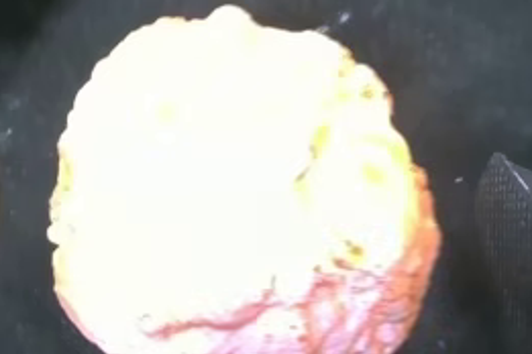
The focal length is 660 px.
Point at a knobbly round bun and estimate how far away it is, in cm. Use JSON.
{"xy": [243, 210], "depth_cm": 10.4}
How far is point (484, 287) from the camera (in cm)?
15.4
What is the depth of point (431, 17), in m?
0.148
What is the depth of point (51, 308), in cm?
15.9
